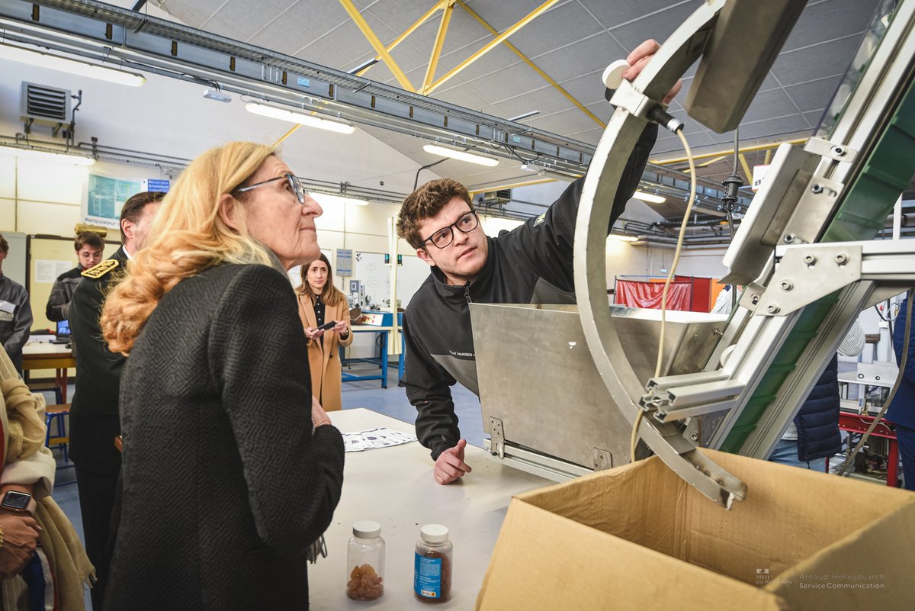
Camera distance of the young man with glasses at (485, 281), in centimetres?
~175.4 centimetres
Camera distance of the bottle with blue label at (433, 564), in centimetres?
~110.8 centimetres
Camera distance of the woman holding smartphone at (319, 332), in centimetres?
~310.9 centimetres
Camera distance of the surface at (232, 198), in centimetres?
~117.4 centimetres
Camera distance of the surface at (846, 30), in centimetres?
~405.2 centimetres
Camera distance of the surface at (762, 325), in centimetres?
~96.7 centimetres
